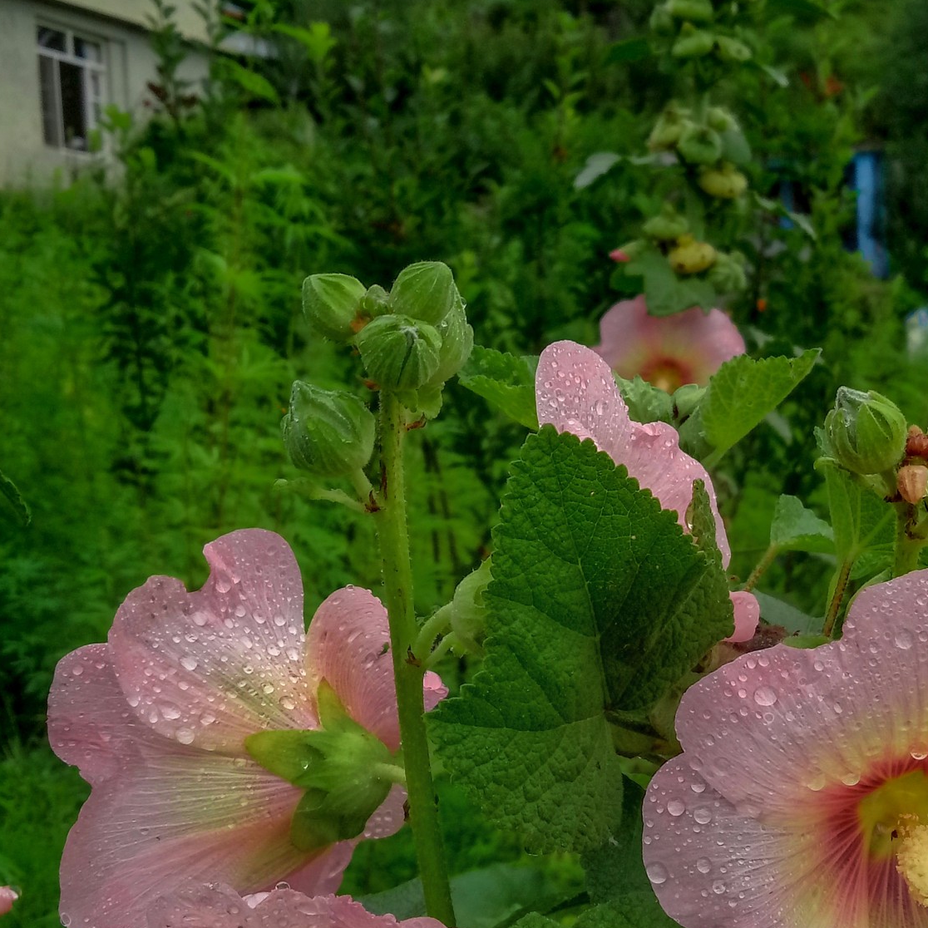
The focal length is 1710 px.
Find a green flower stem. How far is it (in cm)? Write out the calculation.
Pixel: (407, 662)
Edges: (382, 393), (441, 921)
Apparent size = √((441 - 382)² + (921 - 393)²) = 531 px
True size ≈ 9.7 cm
Distance = focal length × true size / apparent size = 1710 × 9.7 / 531 = 31.2 cm
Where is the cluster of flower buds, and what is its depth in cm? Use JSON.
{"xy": [920, 466], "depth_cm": 32.5}
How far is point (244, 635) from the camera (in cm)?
35.3
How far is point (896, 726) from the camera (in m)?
0.291
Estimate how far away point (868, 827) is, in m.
0.308
